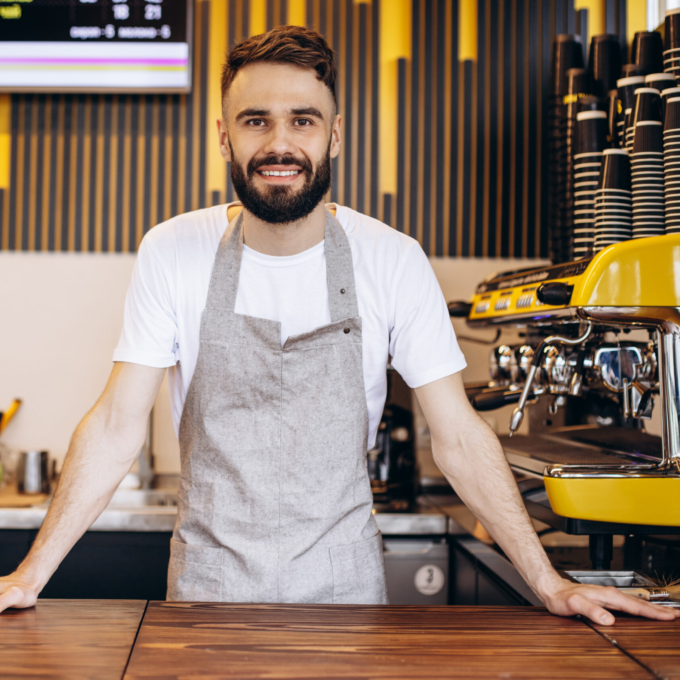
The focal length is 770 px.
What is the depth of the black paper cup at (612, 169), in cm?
166.3
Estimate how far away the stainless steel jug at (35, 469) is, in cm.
218.2
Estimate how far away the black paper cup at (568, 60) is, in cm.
209.0
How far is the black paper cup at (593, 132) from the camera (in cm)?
179.8
